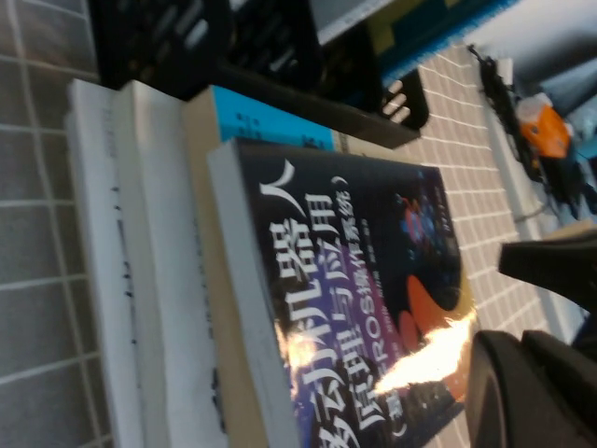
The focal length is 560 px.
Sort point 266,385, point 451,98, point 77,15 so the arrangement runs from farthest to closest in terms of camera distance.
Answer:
1. point 451,98
2. point 77,15
3. point 266,385

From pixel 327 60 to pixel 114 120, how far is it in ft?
0.611

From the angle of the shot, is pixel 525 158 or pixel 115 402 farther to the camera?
pixel 525 158

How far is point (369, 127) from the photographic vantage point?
0.394 m

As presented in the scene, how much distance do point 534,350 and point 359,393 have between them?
172 millimetres

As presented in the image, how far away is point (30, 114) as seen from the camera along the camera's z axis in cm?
29.3

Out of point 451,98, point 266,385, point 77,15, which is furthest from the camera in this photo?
point 451,98

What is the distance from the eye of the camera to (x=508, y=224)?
87.3cm

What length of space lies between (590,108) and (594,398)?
139.5 centimetres

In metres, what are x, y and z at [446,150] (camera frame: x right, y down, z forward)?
(0.200, -0.107, 0.747)

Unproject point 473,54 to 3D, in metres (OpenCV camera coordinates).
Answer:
(0.319, -0.316, 1.015)

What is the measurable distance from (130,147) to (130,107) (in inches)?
0.77

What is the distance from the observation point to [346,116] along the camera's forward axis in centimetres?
36.6

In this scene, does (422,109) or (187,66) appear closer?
(187,66)

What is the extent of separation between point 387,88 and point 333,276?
210 mm

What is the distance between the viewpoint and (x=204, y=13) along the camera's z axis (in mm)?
274

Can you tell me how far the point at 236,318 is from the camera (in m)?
0.248

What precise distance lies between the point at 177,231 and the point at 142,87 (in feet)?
0.229

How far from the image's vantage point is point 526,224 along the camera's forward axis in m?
0.917

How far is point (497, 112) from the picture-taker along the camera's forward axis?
0.986 metres

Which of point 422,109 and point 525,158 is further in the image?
point 525,158

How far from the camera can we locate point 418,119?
0.451 meters

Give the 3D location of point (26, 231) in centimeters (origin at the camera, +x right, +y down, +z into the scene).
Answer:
(-12.8, 0.0, 27.1)
